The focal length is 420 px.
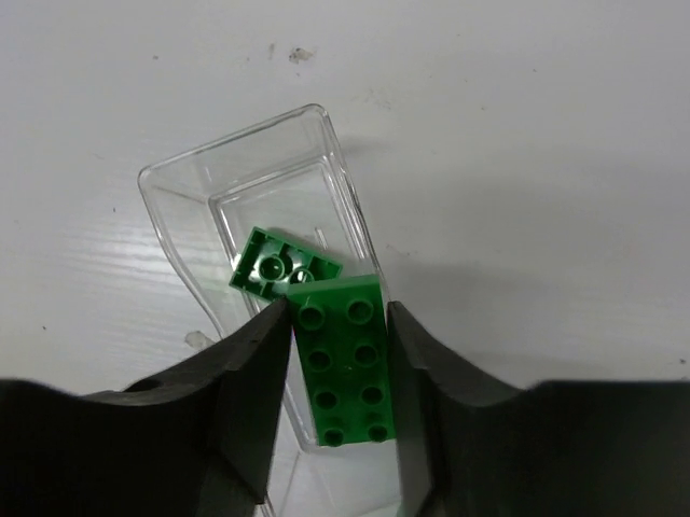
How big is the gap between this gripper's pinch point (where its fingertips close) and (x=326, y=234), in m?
0.086

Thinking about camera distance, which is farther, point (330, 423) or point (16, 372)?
point (16, 372)

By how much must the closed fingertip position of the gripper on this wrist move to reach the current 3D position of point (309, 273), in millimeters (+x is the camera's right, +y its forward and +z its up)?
(-16, 56, 11)

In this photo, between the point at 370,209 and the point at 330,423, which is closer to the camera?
the point at 330,423

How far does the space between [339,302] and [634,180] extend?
0.619 feet

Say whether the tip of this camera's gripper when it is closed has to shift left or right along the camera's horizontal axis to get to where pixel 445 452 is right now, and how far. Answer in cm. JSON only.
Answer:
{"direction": "right", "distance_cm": 1.7}

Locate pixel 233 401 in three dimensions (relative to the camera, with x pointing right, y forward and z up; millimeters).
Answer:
(-23, 78, -27)

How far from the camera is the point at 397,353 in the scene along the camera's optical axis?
0.108 metres

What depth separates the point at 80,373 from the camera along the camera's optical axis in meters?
0.232

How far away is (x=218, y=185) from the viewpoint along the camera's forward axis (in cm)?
22.9

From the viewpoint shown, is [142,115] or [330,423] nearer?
[330,423]

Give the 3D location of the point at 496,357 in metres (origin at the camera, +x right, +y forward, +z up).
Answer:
(0.077, 0.230, -0.056)

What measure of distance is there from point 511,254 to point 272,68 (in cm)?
16.4

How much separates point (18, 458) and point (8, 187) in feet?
0.857

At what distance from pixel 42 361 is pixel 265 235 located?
0.149 meters

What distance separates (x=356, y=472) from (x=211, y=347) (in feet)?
0.553

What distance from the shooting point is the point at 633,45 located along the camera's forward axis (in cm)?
22.6

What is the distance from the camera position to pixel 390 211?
229 mm

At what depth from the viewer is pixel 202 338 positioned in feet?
0.759

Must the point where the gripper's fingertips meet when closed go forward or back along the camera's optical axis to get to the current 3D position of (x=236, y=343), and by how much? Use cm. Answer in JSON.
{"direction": "back", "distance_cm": 4.7}

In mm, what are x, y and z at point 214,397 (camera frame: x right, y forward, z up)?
(-23, 70, -24)

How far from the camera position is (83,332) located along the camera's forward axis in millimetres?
232

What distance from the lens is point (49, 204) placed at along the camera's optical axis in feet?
0.756

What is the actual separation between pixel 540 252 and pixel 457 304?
53 mm

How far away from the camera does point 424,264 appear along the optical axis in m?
0.229
